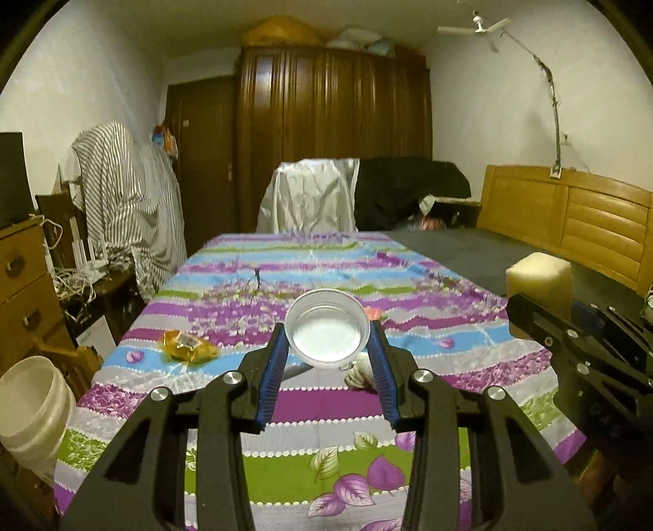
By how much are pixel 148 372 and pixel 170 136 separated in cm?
263.1

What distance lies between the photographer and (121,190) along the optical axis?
39.13 inches

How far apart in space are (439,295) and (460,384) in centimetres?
36.6

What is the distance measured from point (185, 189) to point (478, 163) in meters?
2.85

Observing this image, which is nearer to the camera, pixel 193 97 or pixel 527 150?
pixel 527 150

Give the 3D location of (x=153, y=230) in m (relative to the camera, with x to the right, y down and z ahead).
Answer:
(-1.131, -0.260, 1.309)

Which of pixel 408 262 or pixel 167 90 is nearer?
pixel 408 262

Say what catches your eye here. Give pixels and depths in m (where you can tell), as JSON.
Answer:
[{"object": "small clear plastic cup", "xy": [327, 329]}, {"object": "small orange-red scrap", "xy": [374, 313]}, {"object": "sponge", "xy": [539, 282], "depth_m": 0.111}]

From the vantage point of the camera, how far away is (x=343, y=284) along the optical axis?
709 millimetres

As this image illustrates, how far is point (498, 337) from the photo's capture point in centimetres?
43.8

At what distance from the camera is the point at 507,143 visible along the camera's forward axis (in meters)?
1.33

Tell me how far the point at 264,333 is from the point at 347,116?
219.2cm

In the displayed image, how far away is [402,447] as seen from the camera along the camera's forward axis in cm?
22.2

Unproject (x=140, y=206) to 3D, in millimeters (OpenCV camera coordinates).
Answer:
(-1101, -373, 1120)

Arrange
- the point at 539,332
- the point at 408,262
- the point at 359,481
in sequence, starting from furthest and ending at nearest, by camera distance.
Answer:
the point at 408,262, the point at 359,481, the point at 539,332

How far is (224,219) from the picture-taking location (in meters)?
2.50

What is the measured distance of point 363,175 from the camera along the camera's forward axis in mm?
1944

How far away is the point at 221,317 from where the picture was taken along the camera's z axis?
504 millimetres
